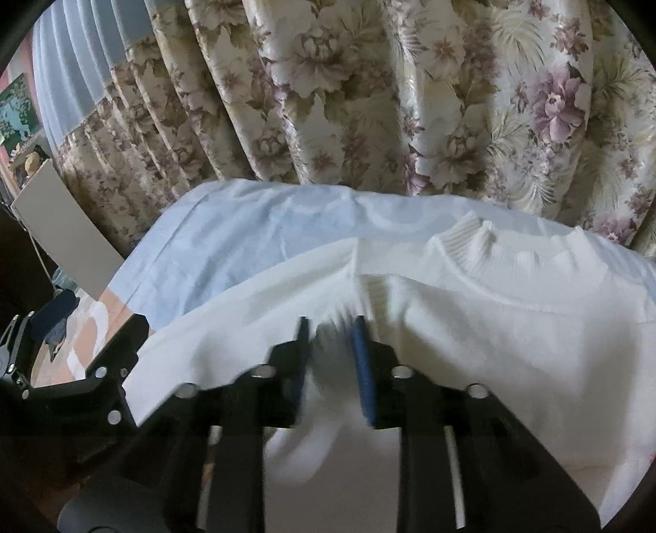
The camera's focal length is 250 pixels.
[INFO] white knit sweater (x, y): (513,328)
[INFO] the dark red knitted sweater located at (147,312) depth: No dark red knitted sweater in view.
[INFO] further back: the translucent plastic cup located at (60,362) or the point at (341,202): No translucent plastic cup in this image.
